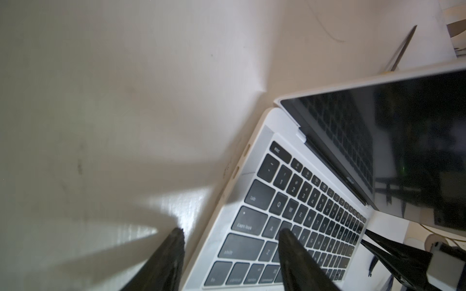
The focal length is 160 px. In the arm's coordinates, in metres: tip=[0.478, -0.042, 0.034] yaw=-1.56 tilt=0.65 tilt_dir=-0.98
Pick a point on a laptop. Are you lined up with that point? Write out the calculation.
Laptop: at (314, 160)
Spot straight below the gripper: (222, 225)
Error right in the image ≈ 0.095 m
Error up in the image ≈ 0.029 m
Image right, in the arm's axes = (cos(yaw), sin(yaw)) = (cos(-1.56), sin(-1.56)) = (0.011, -1.000)
Image up, in the arm's axes = (-sin(yaw), cos(yaw)) = (1.000, 0.011)
Move = error right × image right + error up × image up = 0.095 × (0.011, -1.000) + 0.029 × (1.000, 0.011) = (0.030, -0.095) m
Target = tip + move = (0.478, -0.042) + (0.030, -0.095) = (0.508, -0.137) m
Length of the move = √(0.030² + (-0.095)²) = 0.100 m
Lined up (within 0.02 m)? 0.100 ≥ 0.02, so no
